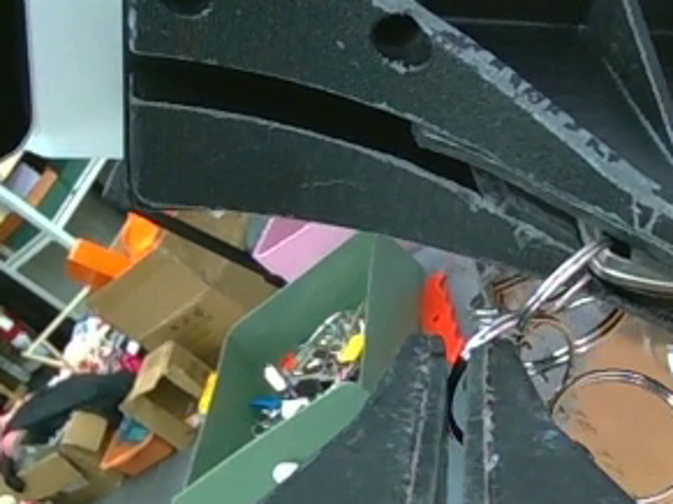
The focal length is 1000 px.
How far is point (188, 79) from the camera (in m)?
0.156
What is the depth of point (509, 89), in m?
0.139
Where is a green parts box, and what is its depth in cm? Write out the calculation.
Location: (368, 276)
Edge pixels: (190, 467), (415, 261)
Span in the image = √((415 - 190)² + (467 - 261)²) = 305 px
Real span ≈ 23.2 cm
Depth = focal length · real span / span in the image = 1000 · 23.2 / 305 = 76.1 cm
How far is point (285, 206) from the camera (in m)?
0.165
